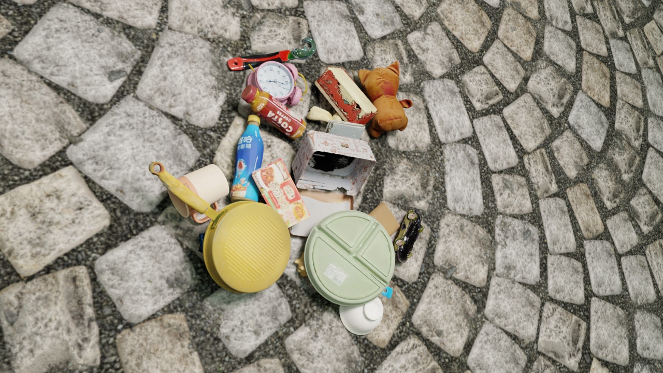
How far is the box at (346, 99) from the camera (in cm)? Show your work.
Edges: (323, 71), (367, 123)
Actual size ~ 17.7 cm
Size in pixels = sqrt((367 - 323)**2 + (123 - 71)**2) = 68 px
Focal length ~ 480 px
Depth = focal length * actual size / size in pixels = 480 * 17.7 / 68 = 124.9 cm
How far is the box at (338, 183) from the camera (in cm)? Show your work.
Edges: (308, 131), (308, 235)
Actual size ~ 26.0 cm
Size in pixels = 235 - 131 = 104 px
Depth = focal length * actual size / size in pixels = 480 * 26.0 / 104 = 120.0 cm
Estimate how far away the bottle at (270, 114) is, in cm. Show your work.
Edges: (243, 90), (303, 133)
Actual size ~ 18.1 cm
Size in pixels = sqrt((303 - 243)**2 + (133 - 90)**2) = 74 px
Depth = focal length * actual size / size in pixels = 480 * 18.1 / 74 = 117.4 cm
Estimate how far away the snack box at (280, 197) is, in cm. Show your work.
Edges: (265, 166), (295, 224)
Actual size ~ 15.1 cm
Size in pixels = sqrt((295 - 265)**2 + (224 - 166)**2) = 65 px
Depth = focal length * actual size / size in pixels = 480 * 15.1 / 65 = 111.5 cm
